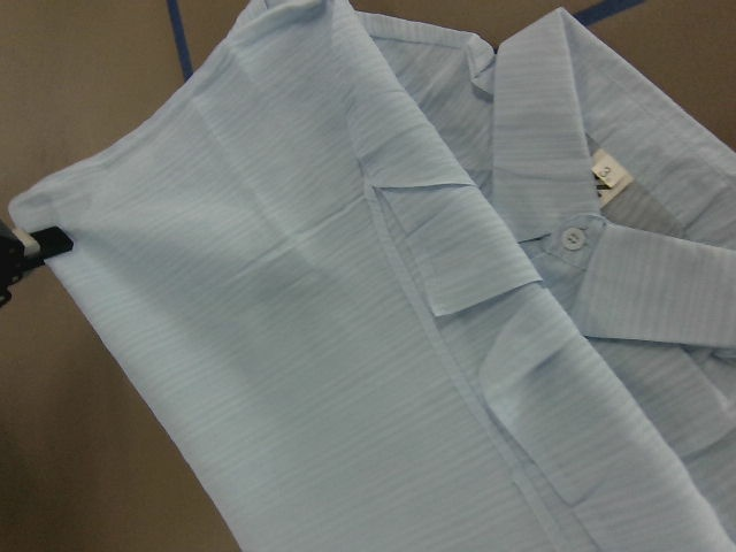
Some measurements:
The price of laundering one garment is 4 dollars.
Could you estimate how far the little white button at (x=568, y=237) is from the camera? It's roughly 28.8 centimeters from the lens.
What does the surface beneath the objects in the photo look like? It is a plain brown surface with dark blue lines visible near the top.
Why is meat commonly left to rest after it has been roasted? Resting allows the juices to redistribute, so that less liquid is lost when the meat is carved.
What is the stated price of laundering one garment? The stated price is 4 dollars.
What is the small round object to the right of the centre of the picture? A shirt button
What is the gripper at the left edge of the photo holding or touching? A corner of the light blue fabric
